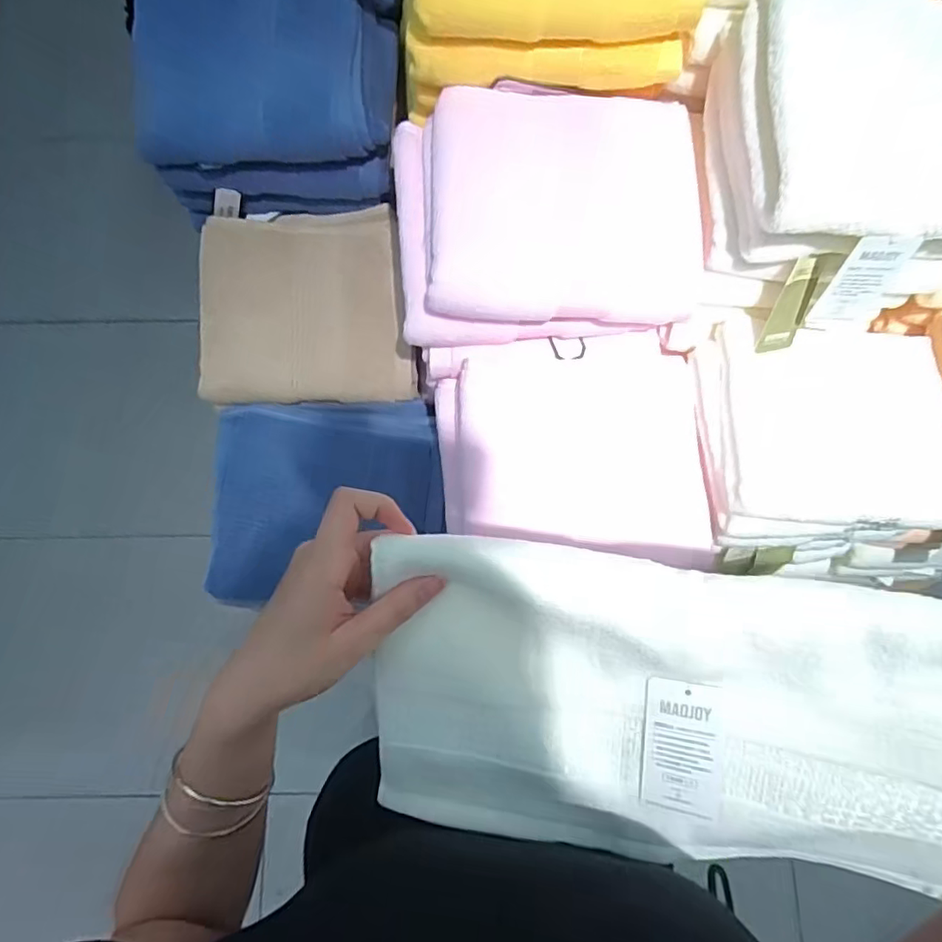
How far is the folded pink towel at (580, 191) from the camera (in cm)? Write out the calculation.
Endpoints: (429, 209), (700, 211)
True span ≈ 20.2 cm
Apparent span = sqrt((700 - 429)^2 + (211 - 209)^2) = 271 px
Focal length ≈ 580 px
Distance = focal length * true span / apparent span = 580 * 20.2 / 271 = 43.2 cm
